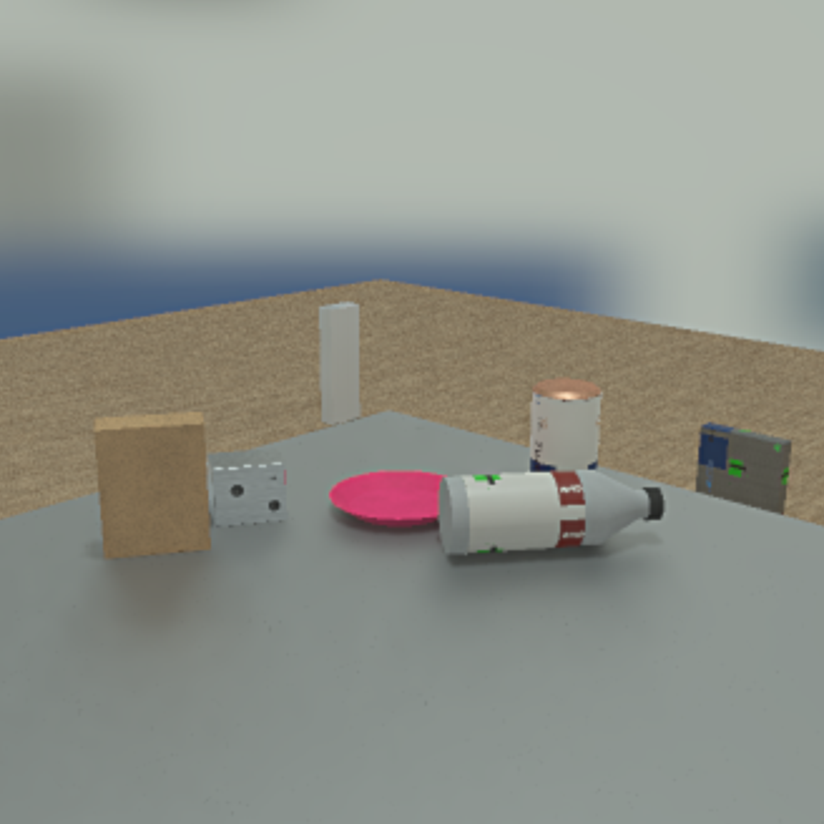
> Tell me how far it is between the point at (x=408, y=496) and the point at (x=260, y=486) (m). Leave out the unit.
0.16
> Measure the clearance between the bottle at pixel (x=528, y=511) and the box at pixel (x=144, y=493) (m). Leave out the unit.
0.20
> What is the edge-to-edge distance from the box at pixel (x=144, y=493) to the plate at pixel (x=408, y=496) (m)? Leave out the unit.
0.12
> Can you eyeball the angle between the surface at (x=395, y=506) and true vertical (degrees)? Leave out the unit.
85
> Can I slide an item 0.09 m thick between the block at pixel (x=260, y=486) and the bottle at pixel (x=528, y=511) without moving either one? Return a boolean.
True
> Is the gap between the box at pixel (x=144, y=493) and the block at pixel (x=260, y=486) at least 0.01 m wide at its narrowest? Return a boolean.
True
